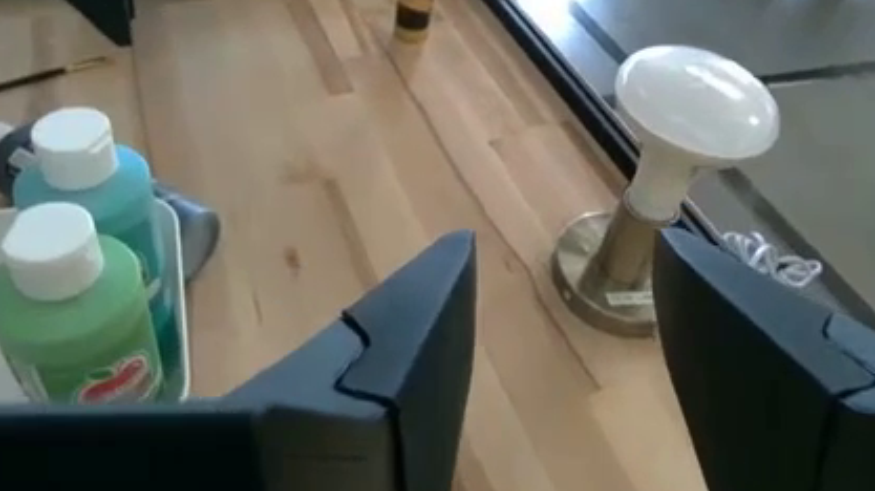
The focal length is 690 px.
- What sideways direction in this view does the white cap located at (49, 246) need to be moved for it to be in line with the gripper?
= right
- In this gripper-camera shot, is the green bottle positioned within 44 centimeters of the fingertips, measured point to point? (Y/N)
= Y
